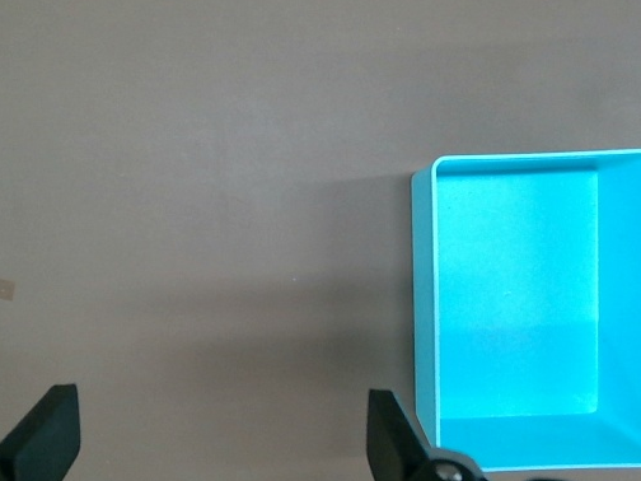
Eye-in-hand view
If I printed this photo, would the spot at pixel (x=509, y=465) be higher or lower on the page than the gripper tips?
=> Lower.
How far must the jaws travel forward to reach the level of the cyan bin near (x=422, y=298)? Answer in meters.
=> 0.362 meters.
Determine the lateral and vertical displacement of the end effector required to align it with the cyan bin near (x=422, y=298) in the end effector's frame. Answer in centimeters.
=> Right 19.1 centimeters, then down 6.5 centimeters.
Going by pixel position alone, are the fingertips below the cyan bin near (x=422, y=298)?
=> Yes.
